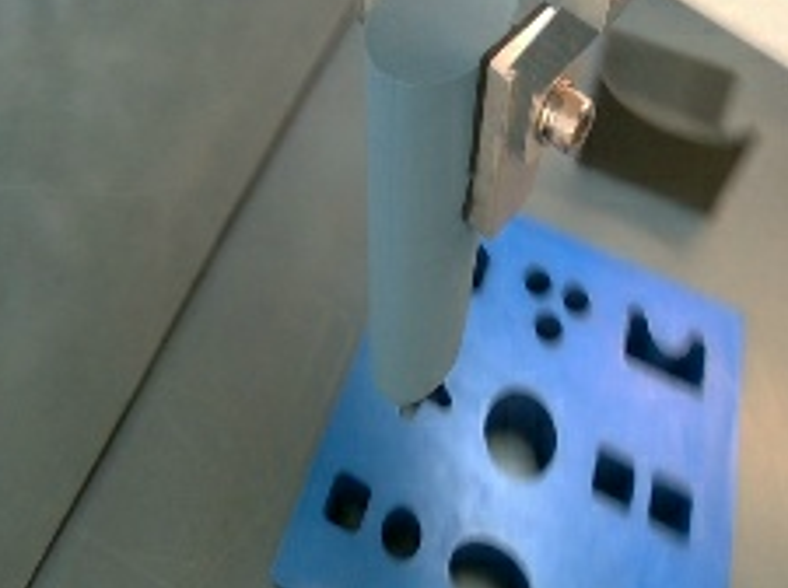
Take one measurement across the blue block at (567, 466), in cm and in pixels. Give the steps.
True size ≈ 23.8 cm
Opposite edges: (319, 453), (732, 476)
Size in the image = √((732 − 319)² + (476 − 453)²) = 414 px
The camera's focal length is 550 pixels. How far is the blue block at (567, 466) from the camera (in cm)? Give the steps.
Distance = focal length × true size ÷ size in the image = 550 × 23.8 ÷ 414 = 31.6 cm
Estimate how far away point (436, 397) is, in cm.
33.7
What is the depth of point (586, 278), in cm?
37.0
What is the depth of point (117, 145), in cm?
38.2
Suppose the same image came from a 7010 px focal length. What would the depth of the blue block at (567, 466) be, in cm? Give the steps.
Distance = focal length × true size ÷ size in the image = 7010 × 23.8 ÷ 414 = 403.0 cm
